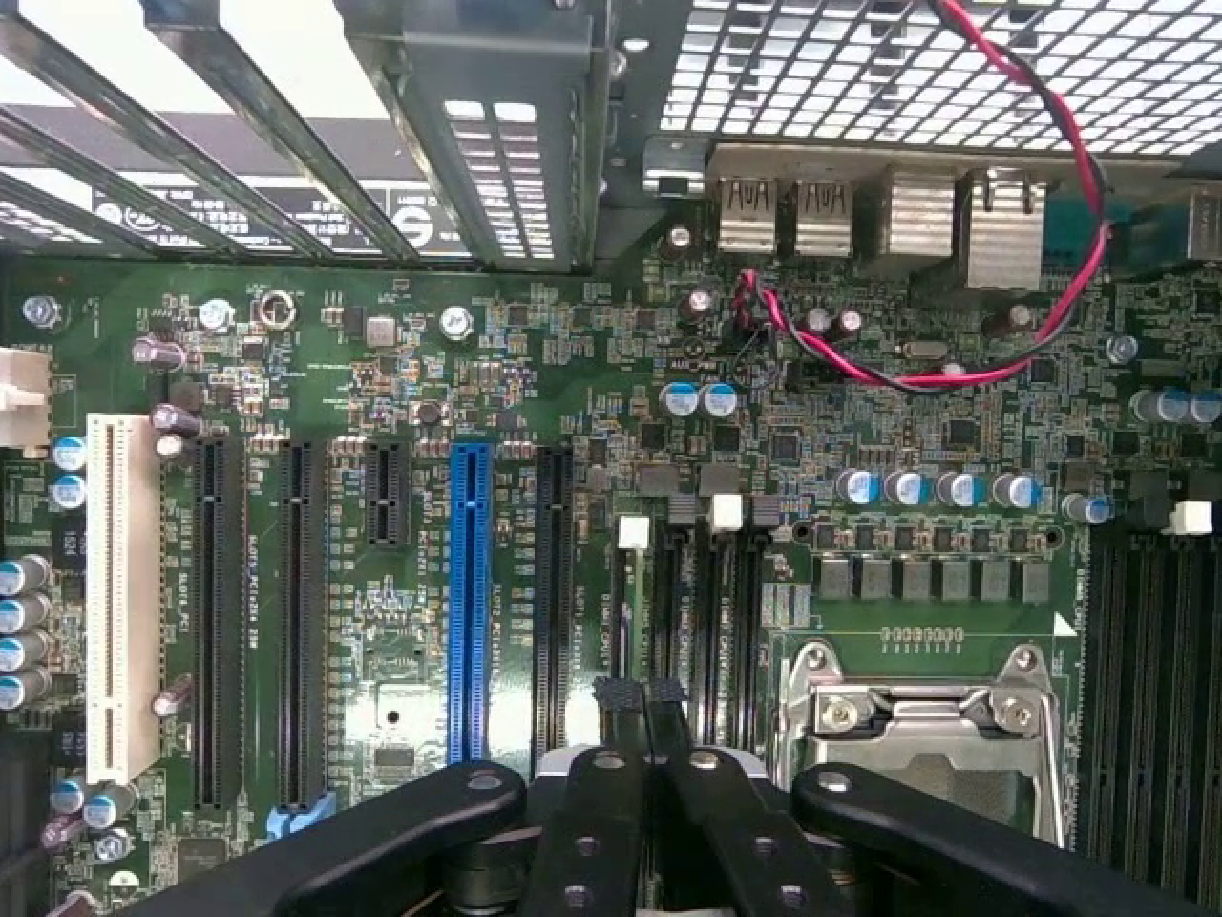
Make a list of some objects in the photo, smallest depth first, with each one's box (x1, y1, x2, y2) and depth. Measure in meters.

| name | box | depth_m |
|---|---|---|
| white expansion slot | [86, 415, 162, 785] | 0.171 |
| black RAM slot | [191, 437, 246, 810] | 0.180 |
| black expansion slot | [365, 443, 411, 546] | 0.181 |
| blue expansion slot | [447, 443, 493, 764] | 0.181 |
| black RAM slot | [727, 529, 769, 751] | 0.181 |
| black RAM slot | [279, 443, 327, 810] | 0.183 |
| black RAM slot | [531, 447, 575, 764] | 0.183 |
| black RAM slot | [689, 523, 735, 745] | 0.185 |
| green motherboard | [2, 250, 1222, 911] | 0.188 |
| black RAM slot | [649, 525, 689, 680] | 0.189 |
| black RAM slot | [609, 550, 634, 678] | 0.190 |
| black RAM slot | [1077, 523, 1222, 909] | 0.195 |

